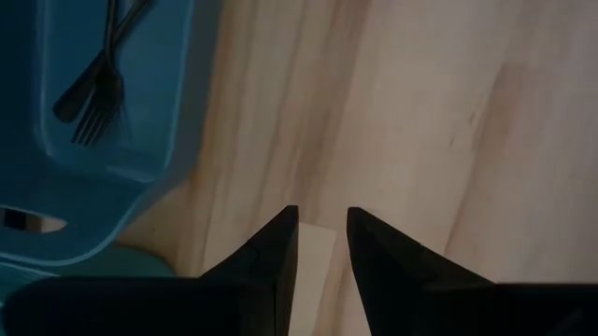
Q: How far laterally do the gripper fingers have to travel to be aligned with the black utensil at (67,107)?
A: 0.215 metres left
Q: how far forward must the claw go to be level with the black utensil at (67,107)
A: 0.168 metres
Q: How far do I shift left or right to line up with the blue bin at (90,187)?
A: 0.185 metres left
Q: Teleop check — nudging the hand 0.1 metres forward, would it still be short of the blue bin at (90,187)? Return a boolean.
A: True
